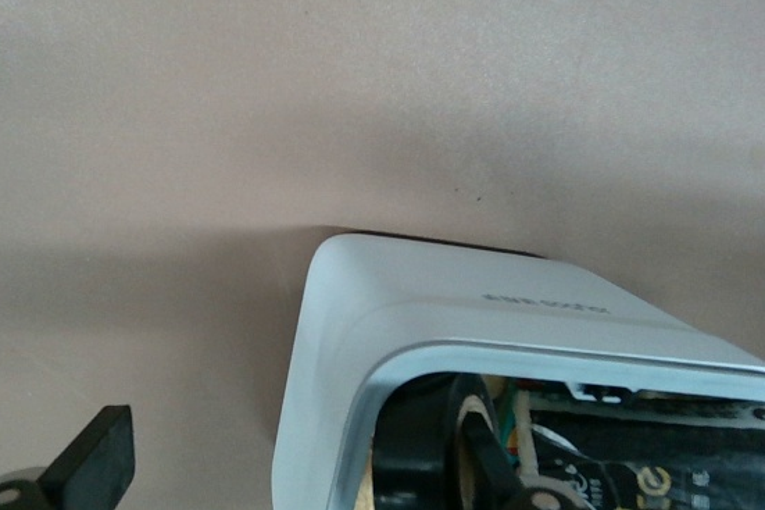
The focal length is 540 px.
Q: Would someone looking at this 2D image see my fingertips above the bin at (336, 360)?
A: no
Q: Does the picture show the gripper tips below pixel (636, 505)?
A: no
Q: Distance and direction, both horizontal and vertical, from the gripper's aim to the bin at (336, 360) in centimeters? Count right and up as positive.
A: (1.4, 2.6)
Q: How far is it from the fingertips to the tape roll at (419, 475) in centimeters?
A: 4.5
